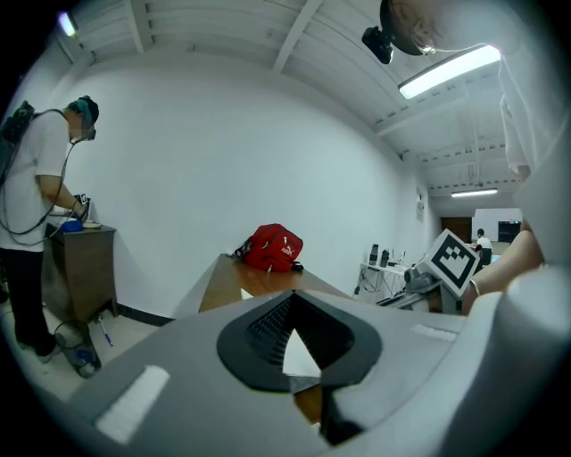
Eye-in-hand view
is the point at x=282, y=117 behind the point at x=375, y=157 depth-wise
No
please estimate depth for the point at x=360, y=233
About 1.47 m
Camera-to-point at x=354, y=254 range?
About 1.44 m
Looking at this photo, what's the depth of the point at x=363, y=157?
About 1.48 m
